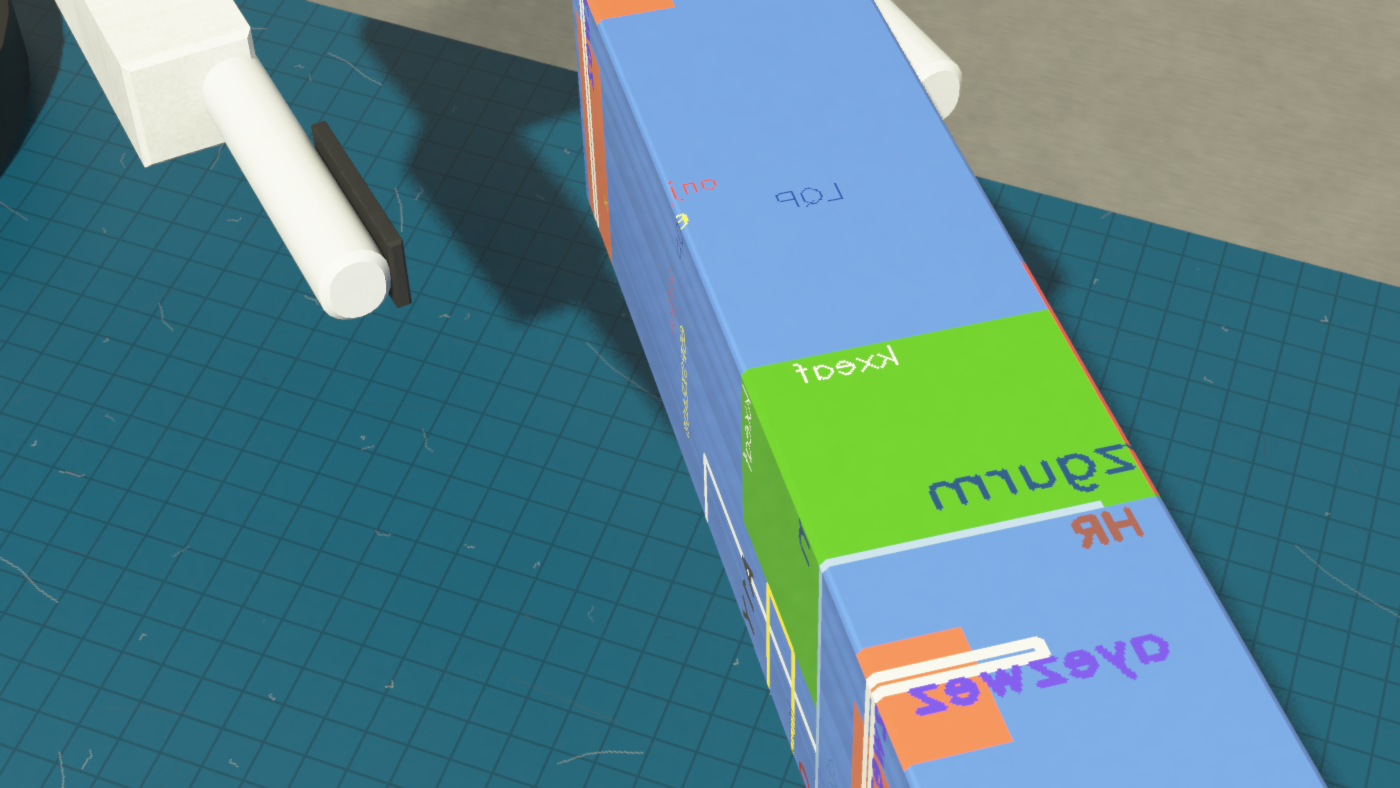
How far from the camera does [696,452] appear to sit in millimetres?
314

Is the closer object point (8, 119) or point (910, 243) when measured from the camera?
point (910, 243)

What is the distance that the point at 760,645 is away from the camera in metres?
0.294

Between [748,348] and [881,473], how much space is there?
2.6 cm

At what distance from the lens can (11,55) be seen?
2.017ft

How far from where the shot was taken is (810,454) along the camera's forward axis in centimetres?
26.1

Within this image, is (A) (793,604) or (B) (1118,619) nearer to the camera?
(B) (1118,619)

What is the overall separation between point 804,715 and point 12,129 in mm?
413

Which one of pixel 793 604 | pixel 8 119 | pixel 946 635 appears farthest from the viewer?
pixel 8 119

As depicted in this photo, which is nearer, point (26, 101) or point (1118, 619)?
point (1118, 619)

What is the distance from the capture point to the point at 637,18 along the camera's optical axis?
32.5 cm

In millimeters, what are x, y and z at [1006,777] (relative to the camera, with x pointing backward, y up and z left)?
(-227, -38, -31)

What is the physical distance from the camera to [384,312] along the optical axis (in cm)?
59.1

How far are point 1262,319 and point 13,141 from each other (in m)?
0.339

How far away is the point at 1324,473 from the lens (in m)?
0.564

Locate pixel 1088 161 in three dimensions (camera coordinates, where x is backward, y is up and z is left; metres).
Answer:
(-1.727, 0.177, -0.295)

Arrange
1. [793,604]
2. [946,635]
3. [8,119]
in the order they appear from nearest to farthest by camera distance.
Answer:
1. [946,635]
2. [793,604]
3. [8,119]

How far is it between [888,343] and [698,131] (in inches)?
1.92

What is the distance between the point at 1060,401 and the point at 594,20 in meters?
0.100

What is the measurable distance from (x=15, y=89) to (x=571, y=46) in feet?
3.922

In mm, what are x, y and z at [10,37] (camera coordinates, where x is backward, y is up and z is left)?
(-614, 96, 186)

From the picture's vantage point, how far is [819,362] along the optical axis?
0.892 ft

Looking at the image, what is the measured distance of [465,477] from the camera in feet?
1.835
